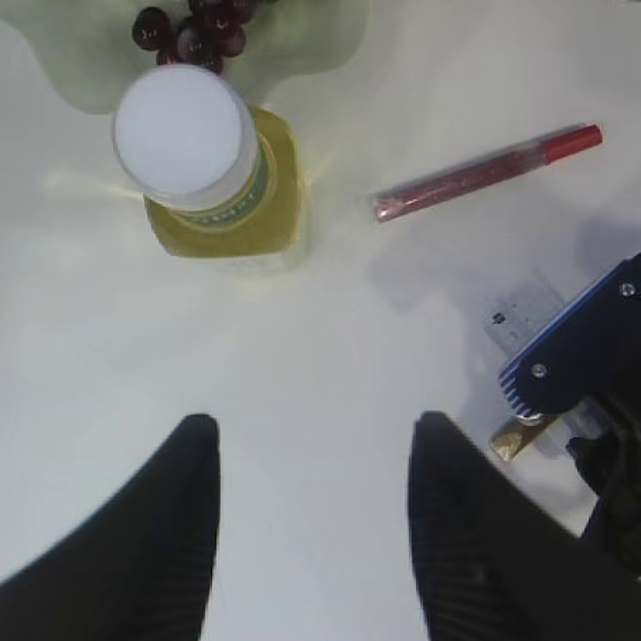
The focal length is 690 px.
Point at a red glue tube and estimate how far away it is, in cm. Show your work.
Location: (486, 171)
Edges: (372, 210), (600, 131)
Span in pixels = sqrt((600 - 372)^2 + (210 - 131)^2) = 241 px
True span ≈ 13.2 cm
Depth = focal length * true span / span in pixels = 690 * 13.2 / 241 = 37.8 cm
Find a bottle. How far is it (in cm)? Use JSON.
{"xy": [203, 160], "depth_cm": 19.8}
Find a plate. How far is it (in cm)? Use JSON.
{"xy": [33, 33], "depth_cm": 35.8}
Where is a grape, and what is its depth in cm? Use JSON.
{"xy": [195, 12], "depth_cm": 37.7}
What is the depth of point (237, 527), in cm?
39.0
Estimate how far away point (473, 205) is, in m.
0.397
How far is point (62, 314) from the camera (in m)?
0.402
